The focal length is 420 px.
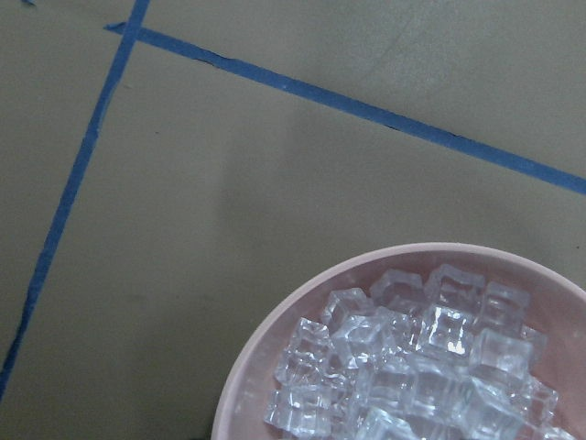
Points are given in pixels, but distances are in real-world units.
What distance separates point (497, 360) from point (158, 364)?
0.21 meters

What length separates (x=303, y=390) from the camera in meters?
0.23

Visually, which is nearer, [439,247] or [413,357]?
[439,247]

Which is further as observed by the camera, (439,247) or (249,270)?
(249,270)

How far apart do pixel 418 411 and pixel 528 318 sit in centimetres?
7.6

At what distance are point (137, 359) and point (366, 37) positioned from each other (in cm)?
27.0

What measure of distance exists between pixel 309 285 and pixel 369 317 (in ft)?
0.19

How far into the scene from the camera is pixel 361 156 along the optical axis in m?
0.29

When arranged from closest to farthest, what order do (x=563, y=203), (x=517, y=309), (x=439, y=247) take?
(x=439, y=247)
(x=517, y=309)
(x=563, y=203)

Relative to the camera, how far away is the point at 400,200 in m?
0.28

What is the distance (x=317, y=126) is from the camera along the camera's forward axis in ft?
0.94

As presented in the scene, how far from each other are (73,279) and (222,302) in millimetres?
106

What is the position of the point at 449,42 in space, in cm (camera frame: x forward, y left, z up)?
(28.4, -10.4, 11.8)

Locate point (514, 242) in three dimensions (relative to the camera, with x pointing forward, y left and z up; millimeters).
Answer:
(281, -146, -16)

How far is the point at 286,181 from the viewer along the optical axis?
0.946 ft

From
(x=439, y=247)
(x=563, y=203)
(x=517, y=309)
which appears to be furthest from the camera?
(x=563, y=203)

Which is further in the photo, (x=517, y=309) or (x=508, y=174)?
(x=508, y=174)

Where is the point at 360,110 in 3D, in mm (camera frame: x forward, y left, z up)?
(286, -45, 73)

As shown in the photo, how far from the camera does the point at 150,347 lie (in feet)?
0.96

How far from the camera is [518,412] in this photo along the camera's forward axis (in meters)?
0.23

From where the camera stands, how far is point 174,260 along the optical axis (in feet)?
0.96

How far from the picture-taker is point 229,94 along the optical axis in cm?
29.0

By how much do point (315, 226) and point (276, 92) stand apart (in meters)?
0.10
